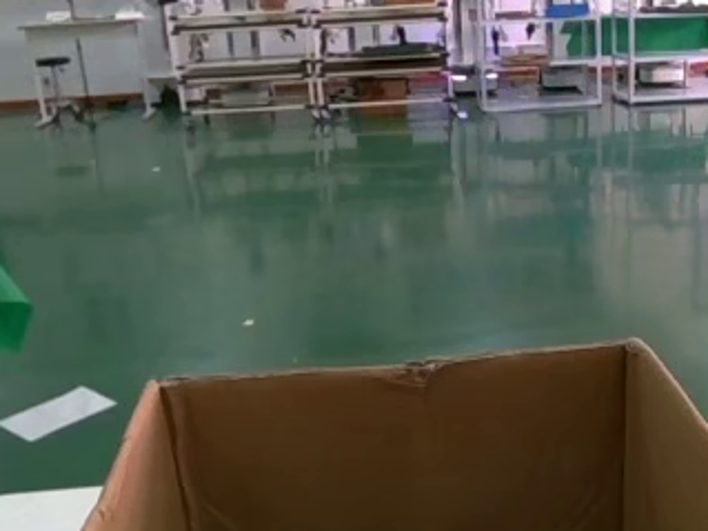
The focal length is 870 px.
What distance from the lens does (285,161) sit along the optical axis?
5687 mm

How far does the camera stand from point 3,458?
8.220 ft

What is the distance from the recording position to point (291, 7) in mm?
6889

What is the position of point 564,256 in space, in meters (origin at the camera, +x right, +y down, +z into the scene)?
(0.900, -0.038, 3.646)

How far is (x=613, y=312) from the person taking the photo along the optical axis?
121.07 inches

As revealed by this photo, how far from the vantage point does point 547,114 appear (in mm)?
6512

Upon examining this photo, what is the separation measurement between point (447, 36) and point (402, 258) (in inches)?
132.99

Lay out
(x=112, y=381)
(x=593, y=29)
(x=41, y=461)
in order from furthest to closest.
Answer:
(x=593, y=29), (x=112, y=381), (x=41, y=461)

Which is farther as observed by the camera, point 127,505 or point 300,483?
point 300,483

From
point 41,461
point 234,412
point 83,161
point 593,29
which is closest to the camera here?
point 234,412

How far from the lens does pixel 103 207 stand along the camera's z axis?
4.869 metres

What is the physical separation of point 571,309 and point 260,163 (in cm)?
297.9

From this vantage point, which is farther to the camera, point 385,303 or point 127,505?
point 385,303

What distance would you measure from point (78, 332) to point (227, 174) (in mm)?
2298

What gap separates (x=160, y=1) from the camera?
6490mm

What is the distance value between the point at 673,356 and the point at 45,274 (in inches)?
104.34

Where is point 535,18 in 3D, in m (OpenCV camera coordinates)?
(1.373, -1.854, 6.456)

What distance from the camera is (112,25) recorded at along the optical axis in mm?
6542

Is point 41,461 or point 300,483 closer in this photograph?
point 300,483

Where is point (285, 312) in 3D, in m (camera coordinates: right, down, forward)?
(-0.252, 0.176, 3.345)

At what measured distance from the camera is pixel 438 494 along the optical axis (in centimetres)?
44.8

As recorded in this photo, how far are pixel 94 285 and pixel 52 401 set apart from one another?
1.020 m

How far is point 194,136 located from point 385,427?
6.028 m
